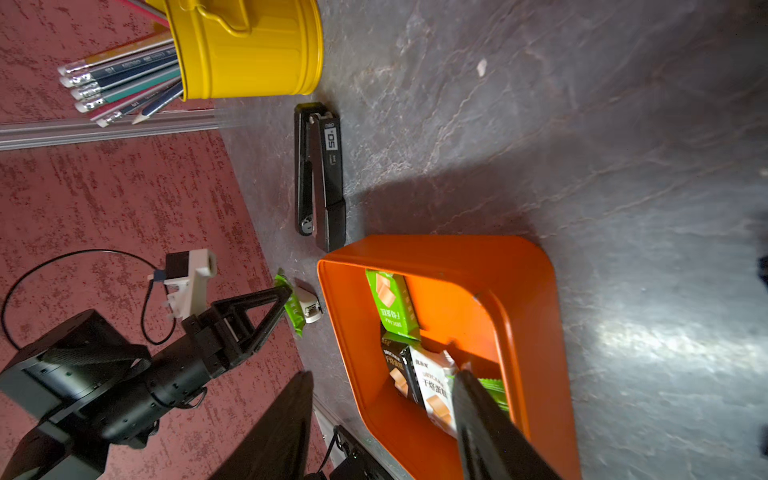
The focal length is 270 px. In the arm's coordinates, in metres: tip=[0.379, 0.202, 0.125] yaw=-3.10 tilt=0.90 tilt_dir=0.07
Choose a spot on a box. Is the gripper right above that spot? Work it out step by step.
Box: at (388, 284)
Going straight down, the gripper lands at: (532, 268)
Error right in the picture ~ -0.106 m
Error up in the picture ~ -0.065 m
Picture right, in the arm's axes = (cos(yaw), sin(yaw)) = (cos(-3.10), sin(-3.10)) = (-0.999, -0.042)
Picture up, in the arm's axes = (-sin(yaw), cos(yaw)) = (0.042, -0.999)
Move = error right * picture right + error up * picture up = -0.106 * (-0.999, -0.042) + (-0.065) * (0.042, -0.999) = (0.103, 0.069) m
New position = tip + move = (0.379, 0.202) + (0.103, 0.069) = (0.482, 0.271) m
Length of the move = sqrt(0.103**2 + 0.069**2) = 0.124 m
Lined up (within 0.02 m)? 0.124 >= 0.02, so no
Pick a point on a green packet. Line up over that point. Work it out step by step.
Green packet: at (292, 309)
Going straight down, the gripper lands at: (532, 268)
Error right in the picture ~ -0.242 m
Error up in the picture ~ -0.161 m
Picture right, in the arm's axes = (cos(yaw), sin(yaw)) = (cos(-3.10), sin(-3.10)) = (-0.999, -0.042)
Picture up, in the arm's axes = (-sin(yaw), cos(yaw)) = (0.042, -0.999)
Move = error right * picture right + error up * picture up = -0.242 * (-0.999, -0.042) + (-0.161) * (0.042, -0.999) = (0.235, 0.171) m
New position = tip + move = (0.379, 0.202) + (0.235, 0.171) = (0.614, 0.373) m
Length of the move = sqrt(0.235**2 + 0.171**2) = 0.291 m
Lined up to begin with (within 0.02 m)? 0.291 >= 0.02, so no
